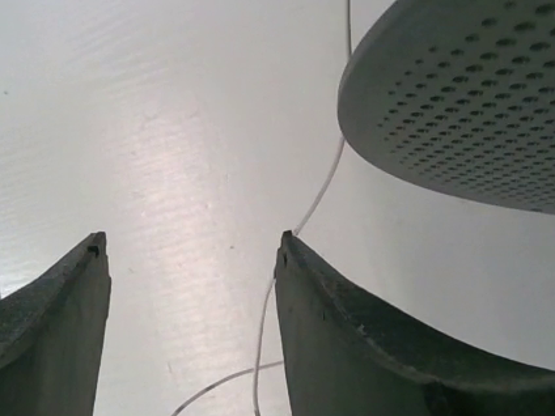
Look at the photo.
Need depth of pixel (462, 223) from the camera.
Answer:
Approx. 228 mm.
distance from camera to pixel (321, 215)?
Answer:
Approx. 242 mm.
Pixel (77, 41) is how far from pixel (368, 347)?
Answer:
Approx. 246 mm.
What's the range from the camera to pixel (368, 347)?
Answer:
Approx. 82 mm.
From this vantage point, how far off is pixel (185, 342)?
Answer:
Approx. 258 mm.
Could you tell me how far apart pixel (462, 223) and pixel (185, 342) really are?
Answer:
Approx. 129 mm.
Relative to the camera, is pixel (528, 305) farther off than pixel (77, 41)?
Answer:
No.
What is the distance between the camera and pixel (471, 127)?
Answer:
Approx. 111 mm.
